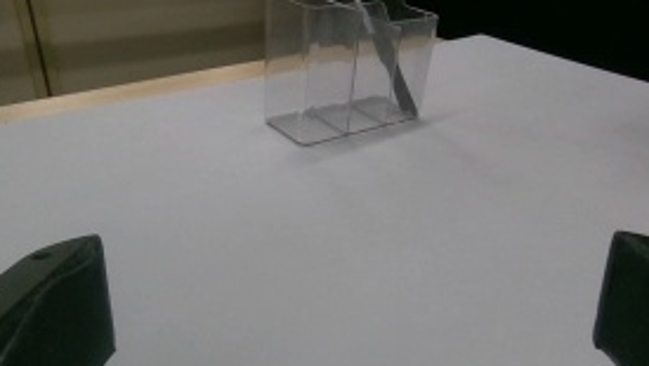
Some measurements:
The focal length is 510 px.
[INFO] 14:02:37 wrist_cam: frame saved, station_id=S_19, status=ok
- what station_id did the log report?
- S_19
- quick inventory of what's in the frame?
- A clear divided holder with a long dark item in it, a white tabletop, and two dark gripper fingers.
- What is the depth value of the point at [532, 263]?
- approximately 29cm
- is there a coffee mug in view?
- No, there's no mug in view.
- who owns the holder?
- Can't tell from a photo.
